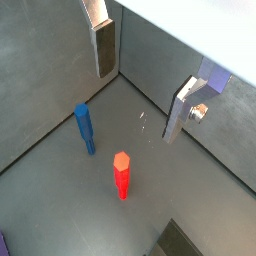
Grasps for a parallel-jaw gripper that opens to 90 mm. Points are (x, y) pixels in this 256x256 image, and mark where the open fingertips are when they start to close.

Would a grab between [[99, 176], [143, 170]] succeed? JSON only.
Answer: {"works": true}

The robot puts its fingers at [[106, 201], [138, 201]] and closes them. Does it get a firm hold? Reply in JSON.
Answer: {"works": false, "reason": "misses"}

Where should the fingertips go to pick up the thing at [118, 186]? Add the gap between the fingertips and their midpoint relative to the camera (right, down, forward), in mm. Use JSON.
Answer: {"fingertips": [[107, 175], [136, 173]], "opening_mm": 44, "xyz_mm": [-5, 50, 234]}

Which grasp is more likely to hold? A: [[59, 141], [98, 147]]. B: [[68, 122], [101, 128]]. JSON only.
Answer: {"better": "B", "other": "misses"}

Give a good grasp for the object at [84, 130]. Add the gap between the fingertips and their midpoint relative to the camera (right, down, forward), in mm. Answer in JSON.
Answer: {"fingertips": [[72, 130], [96, 120]], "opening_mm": 44, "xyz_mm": [-70, -5, 276]}

